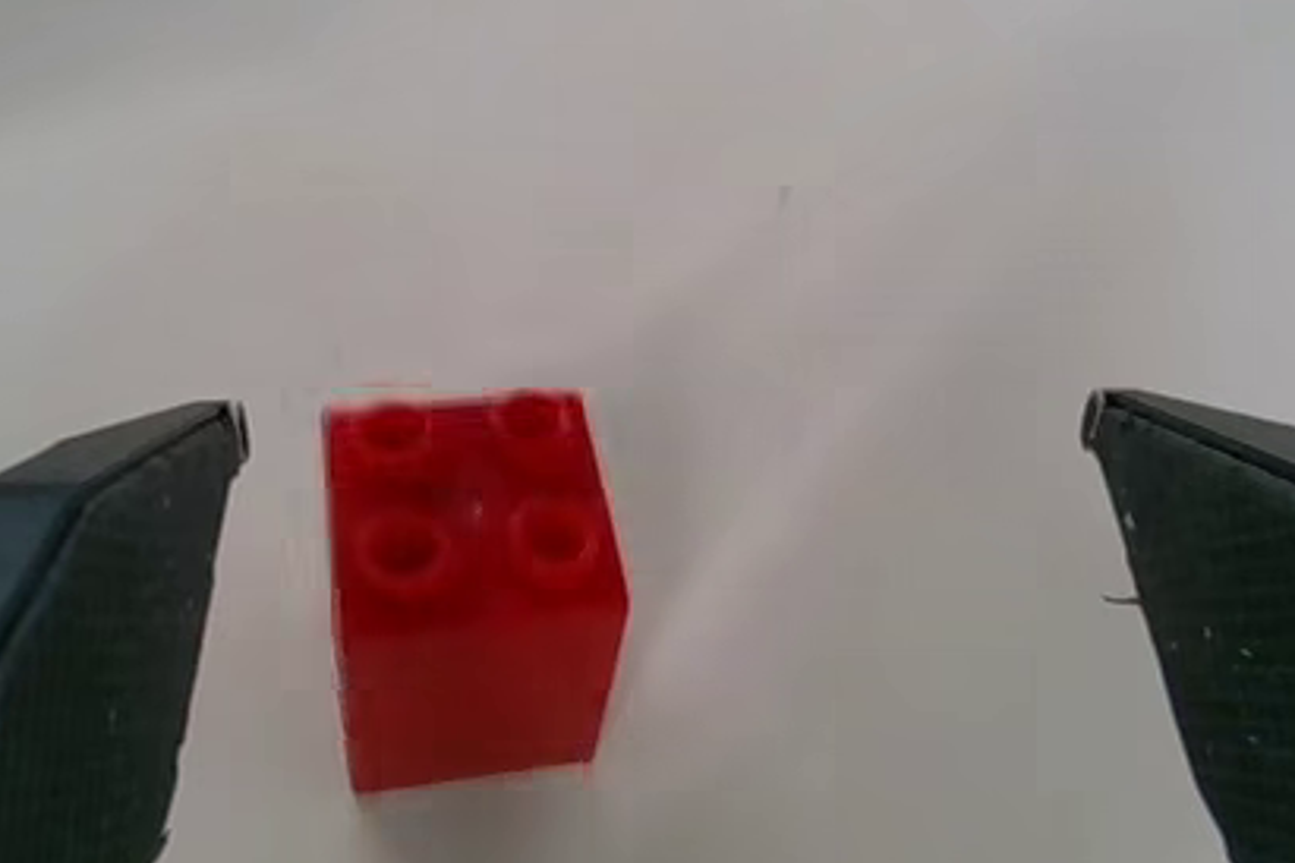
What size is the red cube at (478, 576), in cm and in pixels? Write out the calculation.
Real size ≈ 4.7 cm
Edges: (464, 397), (495, 774)
Size in pixels = √((495 − 464)² + (774 − 397)²) = 378 px
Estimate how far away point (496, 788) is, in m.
0.153
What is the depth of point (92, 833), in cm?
7.1
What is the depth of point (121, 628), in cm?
7.7
